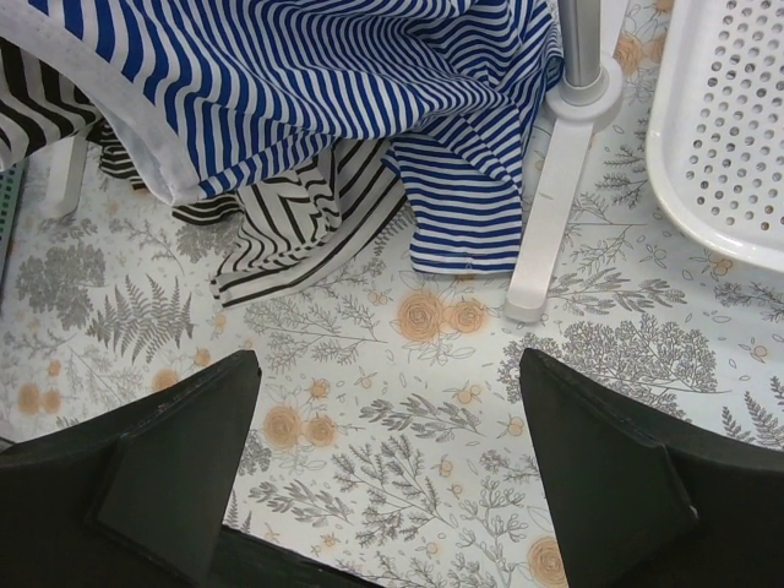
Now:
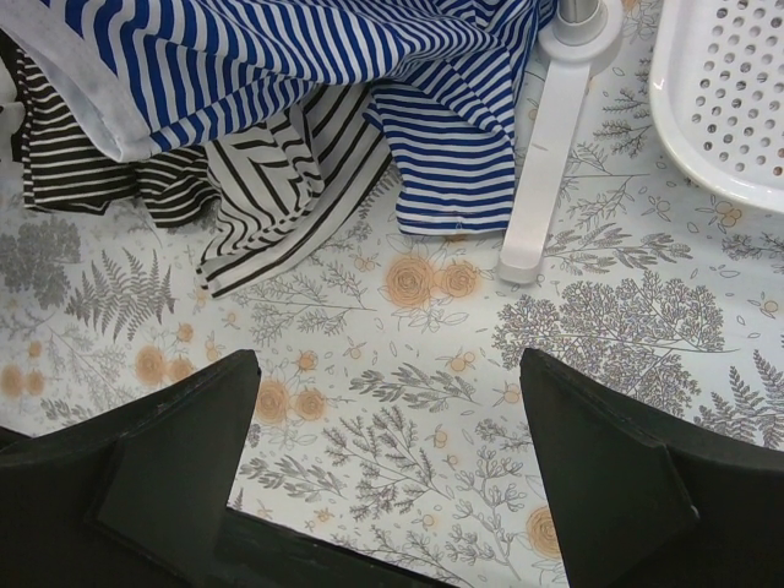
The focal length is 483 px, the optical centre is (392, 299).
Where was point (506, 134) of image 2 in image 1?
[514, 183]
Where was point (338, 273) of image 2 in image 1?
[352, 306]
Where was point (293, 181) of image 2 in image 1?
[313, 216]
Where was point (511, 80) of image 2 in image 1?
[520, 134]
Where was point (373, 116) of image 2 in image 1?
[390, 162]
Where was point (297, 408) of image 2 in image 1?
[307, 434]
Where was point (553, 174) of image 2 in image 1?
[557, 221]
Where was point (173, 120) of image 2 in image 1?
[219, 170]
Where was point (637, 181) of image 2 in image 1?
[636, 230]
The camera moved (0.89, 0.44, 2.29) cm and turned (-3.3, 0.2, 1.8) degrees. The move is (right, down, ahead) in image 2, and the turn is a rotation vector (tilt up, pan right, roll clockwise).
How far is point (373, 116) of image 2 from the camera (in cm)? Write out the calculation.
In image 1: (390, 162)
Lens distortion: small
Without the rotation = (390, 162) rotated by (3.3, -0.2, -1.8) degrees = (383, 132)
Disparity in y = 132 - 116 = 16 px
Pixels from centre = 132 - 299 = -167 px
Depth = (focal length * move down - pixels from centre * move ahead) / disparity = (483 * 0.44 - (-167) * 2.29) / 16 = (212.52 - (-382.43)) / 16 = 594.95 / 16 = 37.2 cm
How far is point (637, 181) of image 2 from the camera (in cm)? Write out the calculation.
In image 1: (636, 230)
Lens distortion: small
Without the rotation = (636, 230) rotated by (3.3, -0.2, -1.8) degrees = (634, 194)
Disparity in y = 194 - 181 = 13 px
Pixels from centre = 194 - 299 = -105 px
Depth = (focal length * move down - pixels from centre * move ahead) / disparity = (483 * 0.44 - (-105) * 2.29) / 13 = (212.52 - (-240.45)) / 13 = 452.97 / 13 = 34.8 cm
